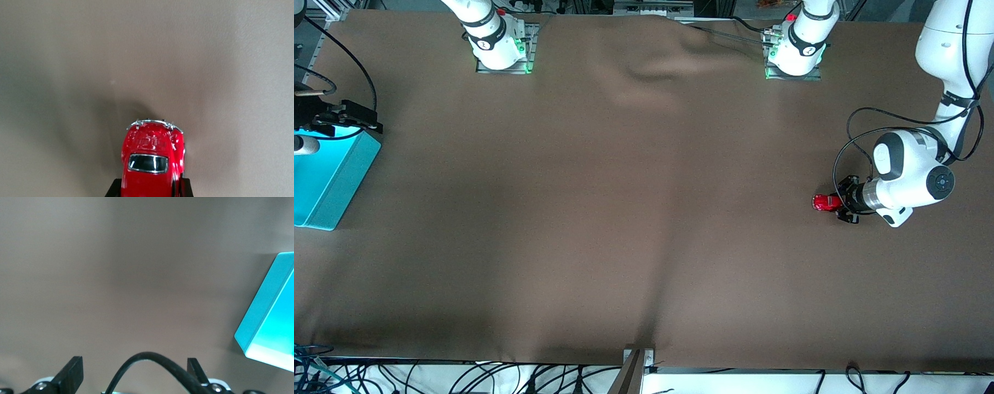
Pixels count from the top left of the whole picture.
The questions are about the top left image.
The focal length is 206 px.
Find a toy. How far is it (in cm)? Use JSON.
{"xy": [148, 168], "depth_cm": 12.8}
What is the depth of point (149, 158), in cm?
12.8
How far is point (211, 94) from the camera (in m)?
0.136
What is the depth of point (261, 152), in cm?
14.0
